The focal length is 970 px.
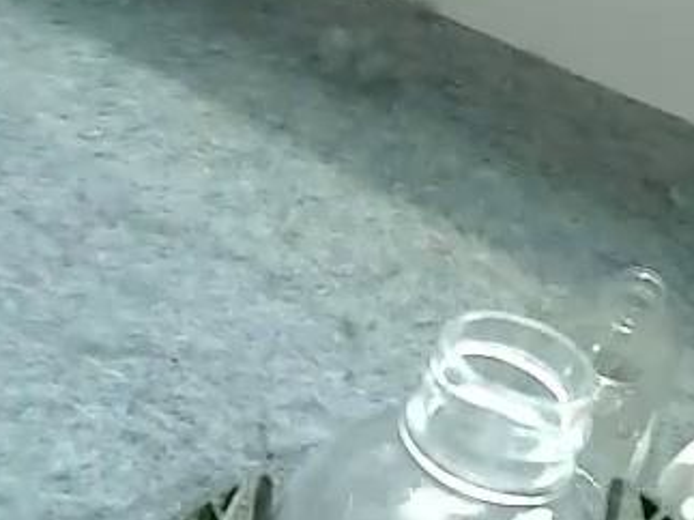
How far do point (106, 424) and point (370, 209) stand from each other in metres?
0.14

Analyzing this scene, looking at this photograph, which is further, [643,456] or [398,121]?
[398,121]

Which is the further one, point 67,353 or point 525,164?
point 525,164

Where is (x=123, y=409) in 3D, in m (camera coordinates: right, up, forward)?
(-0.063, -0.042, 0.273)

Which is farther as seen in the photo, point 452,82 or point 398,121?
point 452,82

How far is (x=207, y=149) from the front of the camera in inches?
15.00

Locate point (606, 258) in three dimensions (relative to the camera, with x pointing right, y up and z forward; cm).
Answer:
(9.9, 0.0, 36.7)

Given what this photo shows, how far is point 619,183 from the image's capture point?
1.345ft

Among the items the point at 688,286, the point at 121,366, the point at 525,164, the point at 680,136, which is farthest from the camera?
the point at 680,136

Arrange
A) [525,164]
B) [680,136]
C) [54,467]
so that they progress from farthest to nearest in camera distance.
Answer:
[680,136] → [525,164] → [54,467]

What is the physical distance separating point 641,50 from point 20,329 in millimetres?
316

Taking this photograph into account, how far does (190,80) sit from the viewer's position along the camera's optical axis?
0.42m

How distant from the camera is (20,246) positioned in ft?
1.05

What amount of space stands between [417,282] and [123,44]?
18.6cm

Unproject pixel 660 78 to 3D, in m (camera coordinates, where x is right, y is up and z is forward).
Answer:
(0.149, 0.086, 0.463)

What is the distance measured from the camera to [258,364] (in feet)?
0.97

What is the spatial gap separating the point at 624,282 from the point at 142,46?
0.23m

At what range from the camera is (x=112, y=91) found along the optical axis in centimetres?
40.3

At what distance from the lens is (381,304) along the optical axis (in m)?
0.33

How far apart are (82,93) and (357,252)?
0.14 metres

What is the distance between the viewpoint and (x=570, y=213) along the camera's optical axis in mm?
386

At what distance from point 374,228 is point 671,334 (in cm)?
11.3

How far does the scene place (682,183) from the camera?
418 mm
